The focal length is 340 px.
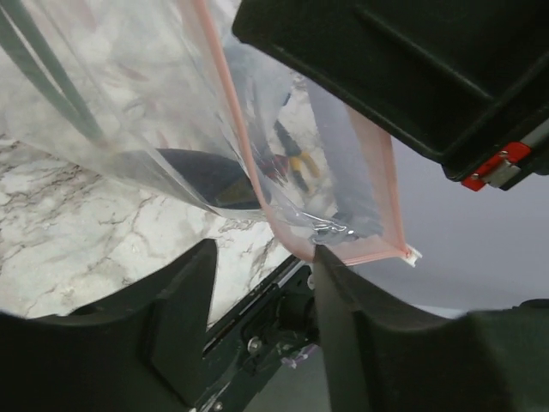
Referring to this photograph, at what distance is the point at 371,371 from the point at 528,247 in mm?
695

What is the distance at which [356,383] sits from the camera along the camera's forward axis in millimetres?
69

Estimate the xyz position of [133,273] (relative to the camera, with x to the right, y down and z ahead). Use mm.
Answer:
(-166, 73, 386)

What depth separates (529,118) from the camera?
0.296 ft

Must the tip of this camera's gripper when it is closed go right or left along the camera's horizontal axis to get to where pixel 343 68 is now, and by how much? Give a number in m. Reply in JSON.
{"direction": "right", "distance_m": 0.027}

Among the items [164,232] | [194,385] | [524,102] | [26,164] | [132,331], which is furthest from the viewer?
[164,232]

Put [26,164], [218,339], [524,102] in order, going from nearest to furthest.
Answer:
[524,102] < [26,164] < [218,339]

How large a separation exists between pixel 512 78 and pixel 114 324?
4.56 inches

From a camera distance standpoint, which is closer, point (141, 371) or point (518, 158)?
point (141, 371)

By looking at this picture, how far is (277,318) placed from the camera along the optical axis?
562 millimetres

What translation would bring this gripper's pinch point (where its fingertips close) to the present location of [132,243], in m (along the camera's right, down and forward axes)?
(-0.160, 0.020, 0.238)

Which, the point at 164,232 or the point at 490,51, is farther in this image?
the point at 164,232

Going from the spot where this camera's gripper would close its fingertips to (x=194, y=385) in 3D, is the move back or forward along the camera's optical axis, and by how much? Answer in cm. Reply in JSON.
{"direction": "back", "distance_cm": 3.6}

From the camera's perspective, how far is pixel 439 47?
0.320ft

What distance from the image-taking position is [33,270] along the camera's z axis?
12.26 inches

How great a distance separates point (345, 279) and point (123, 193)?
345 millimetres

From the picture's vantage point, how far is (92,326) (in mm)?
53

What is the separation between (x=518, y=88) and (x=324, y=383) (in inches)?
27.61

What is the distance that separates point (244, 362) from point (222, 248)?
0.591ft

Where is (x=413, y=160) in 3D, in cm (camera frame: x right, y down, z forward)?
(26.8, -9.8, 65.3)

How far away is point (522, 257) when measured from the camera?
0.610 m

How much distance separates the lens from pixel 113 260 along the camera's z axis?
0.369m

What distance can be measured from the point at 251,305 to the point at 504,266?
1.605ft

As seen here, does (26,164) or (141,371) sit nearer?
(141,371)

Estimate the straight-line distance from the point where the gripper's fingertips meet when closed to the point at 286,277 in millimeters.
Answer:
462

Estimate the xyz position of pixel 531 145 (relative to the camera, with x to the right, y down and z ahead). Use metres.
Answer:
(0.074, -0.019, 0.096)

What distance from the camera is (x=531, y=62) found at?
0.089 m
